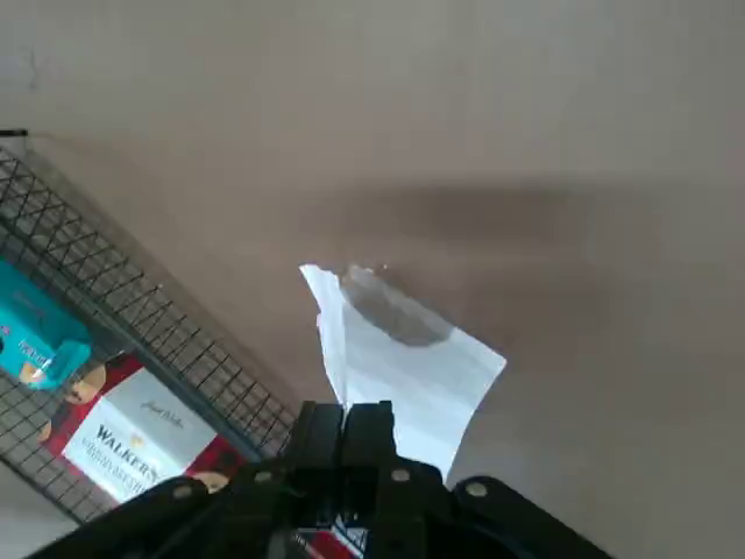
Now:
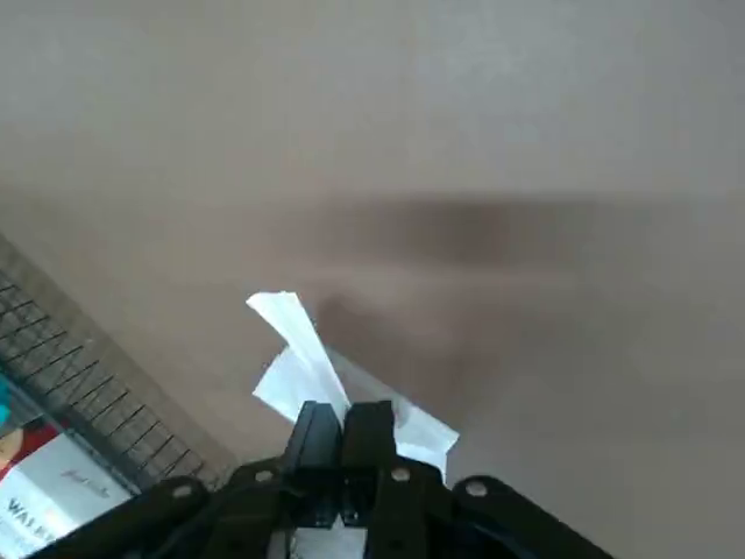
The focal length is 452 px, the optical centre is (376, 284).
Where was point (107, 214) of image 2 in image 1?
[184, 161]
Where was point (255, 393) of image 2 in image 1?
[320, 328]
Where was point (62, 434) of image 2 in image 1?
[143, 368]
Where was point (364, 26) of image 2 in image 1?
out of view
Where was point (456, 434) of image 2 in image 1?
[511, 363]
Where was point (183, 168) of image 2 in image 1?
[258, 114]
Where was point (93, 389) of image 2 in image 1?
[166, 329]
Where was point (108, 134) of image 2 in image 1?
[188, 83]
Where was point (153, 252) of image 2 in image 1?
[227, 196]
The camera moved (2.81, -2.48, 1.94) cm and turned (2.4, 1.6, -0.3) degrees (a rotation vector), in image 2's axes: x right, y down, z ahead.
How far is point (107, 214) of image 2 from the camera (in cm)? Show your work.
Same point in image 1: (184, 161)
Lens distortion: small
Without the rotation = (184, 161) rotated by (-2.4, -1.6, 0.3) degrees = (172, 179)
Shift in x = 172 - 107 = 65 px
Pixels from centre = 172 - 376 = -204 px
Depth = (focal length * move right - pixels from centre * move ahead) / shift = (452 * 2.81 - (-204) * 1.94) / 65 = (1270.12 - (-395.76)) / 65 = 1665.88 / 65 = 25.6 cm
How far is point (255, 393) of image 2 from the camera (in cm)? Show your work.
Same point in image 1: (320, 328)
Lens distortion: small
Without the rotation = (320, 328) rotated by (-2.4, -1.6, 0.3) degrees = (307, 347)
Shift in x = 307 - 255 = 52 px
Pixels from centre = 307 - 376 = -69 px
Depth = (focal length * move right - pixels from centre * move ahead) / shift = (452 * 2.81 - (-69) * 1.94) / 52 = (1270.12 - (-133.86)) / 52 = 1403.98 / 52 = 27.0 cm
